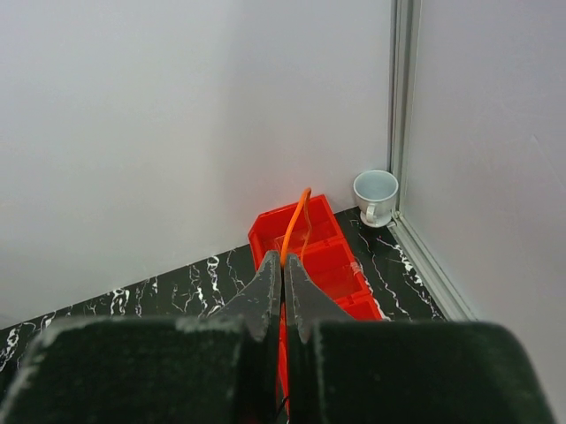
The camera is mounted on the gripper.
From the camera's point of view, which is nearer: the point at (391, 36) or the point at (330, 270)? The point at (391, 36)
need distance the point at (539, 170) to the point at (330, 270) Approx. 38 centimeters
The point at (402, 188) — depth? Approx. 71 centimeters
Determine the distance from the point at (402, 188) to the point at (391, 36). Approx. 30 centimeters
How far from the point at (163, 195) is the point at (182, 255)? Approx. 18 centimeters
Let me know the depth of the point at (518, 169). Approx. 40 centimeters
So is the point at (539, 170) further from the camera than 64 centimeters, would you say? No
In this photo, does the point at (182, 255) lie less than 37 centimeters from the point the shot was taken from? No
